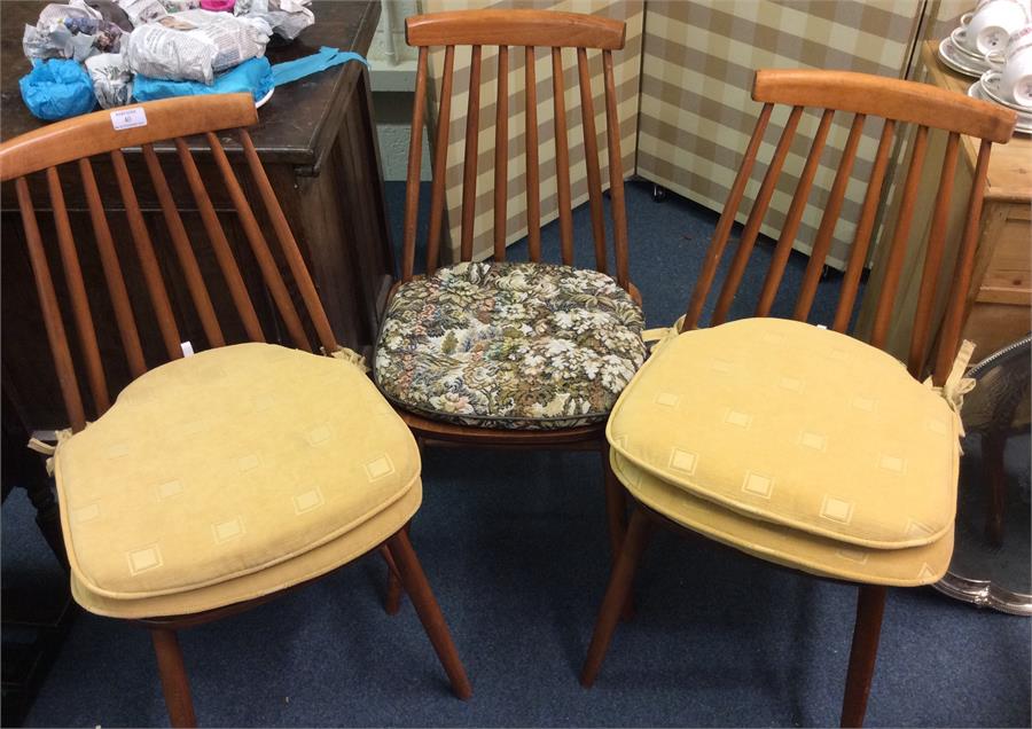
* **length of the white plastic bag @ x=194, y=45 (meters):** 0.20
* **larger by longest dimension, the floral tapestry cushion @ x=509, y=345 vs the yellow cushion @ x=231, y=471:** yellow cushion
* **farther of the spindle back chair @ x=530, y=41 and the yellow cushion @ x=231, y=471:** spindle back chair
* **the floral tapestry cushion @ x=509, y=345 z-depth (meters):** 1.87
* **camera range to the white plastic bag @ x=194, y=45 (meters):** 1.83
